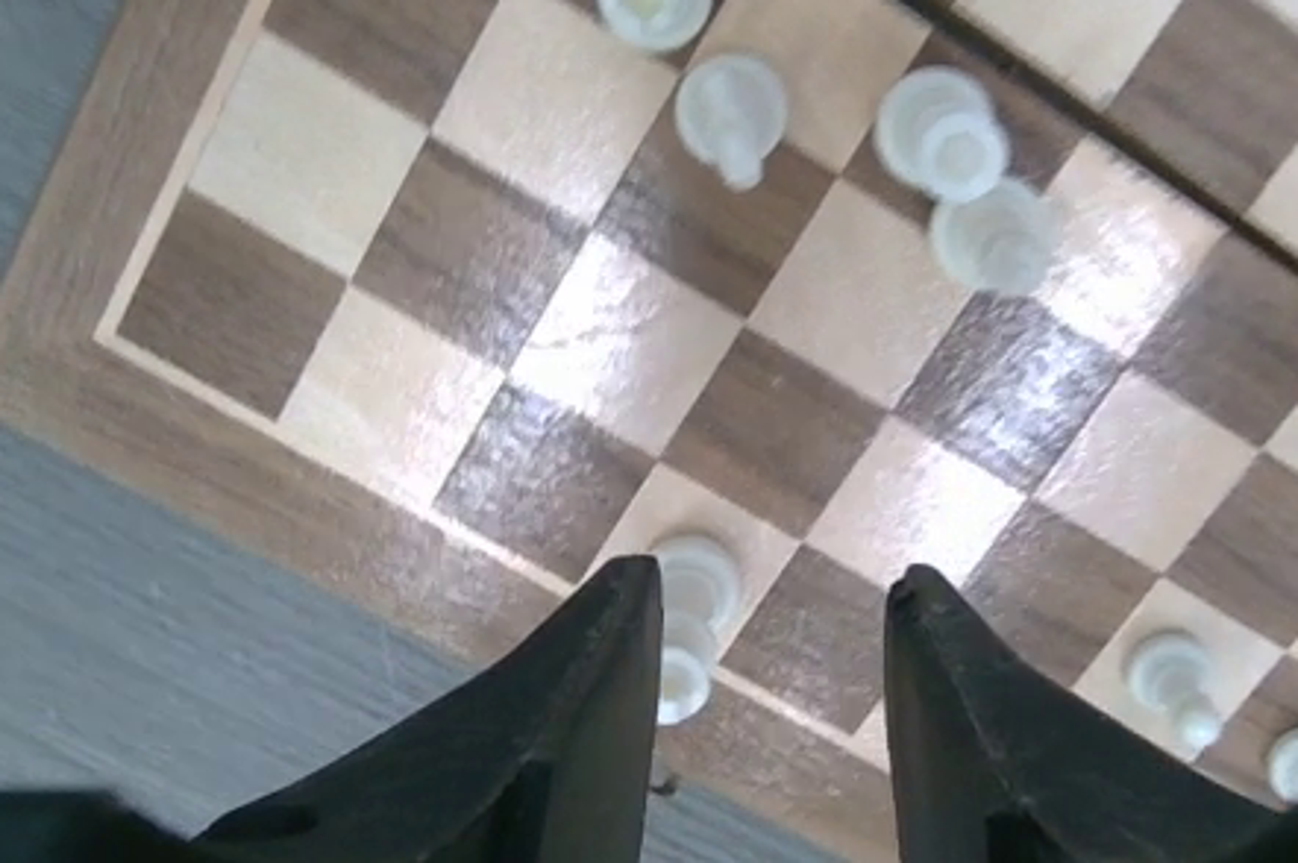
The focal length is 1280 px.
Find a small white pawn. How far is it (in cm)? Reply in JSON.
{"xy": [1173, 658], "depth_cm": 23.7}
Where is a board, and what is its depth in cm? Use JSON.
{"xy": [403, 315], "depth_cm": 21.9}
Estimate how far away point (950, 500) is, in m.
0.232
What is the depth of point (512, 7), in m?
0.202
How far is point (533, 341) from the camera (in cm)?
22.1
